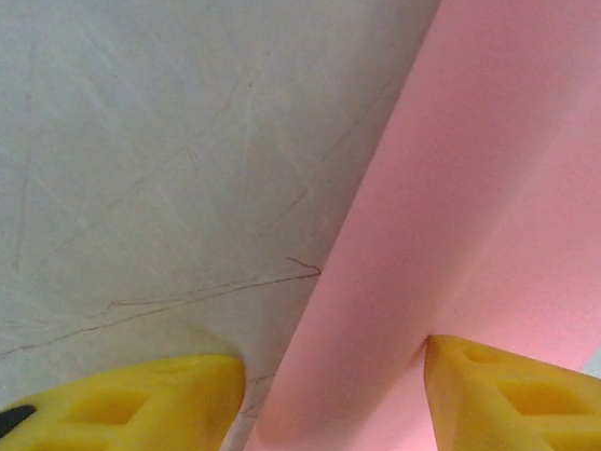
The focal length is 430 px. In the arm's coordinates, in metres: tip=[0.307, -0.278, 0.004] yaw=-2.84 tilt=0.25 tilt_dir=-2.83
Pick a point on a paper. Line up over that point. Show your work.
Paper: at (497, 175)
Going straight down, the gripper lands at: (322, 358)
Error right in the image ≈ 0.028 m
Error up in the image ≈ 0.045 m
Image right, in the arm's axes = (cos(yaw), sin(yaw)) = (cos(-2.84), sin(-2.84)) = (-0.955, -0.297)
Image up, in the arm's axes = (-sin(yaw), cos(yaw)) = (0.297, -0.955)
Move = error right × image right + error up × image up = 0.028 × (-0.955, -0.297) + 0.045 × (0.297, -0.955) = (-0.013, -0.051) m
Goal = tip + move = (0.307, -0.278) + (-0.013, -0.051) = (0.294, -0.329) m
Length of the move = √((-0.013)² + (-0.051)²) = 0.053 m
Lined up already (within 0.02 m)? 0.053 ≥ 0.02, so no
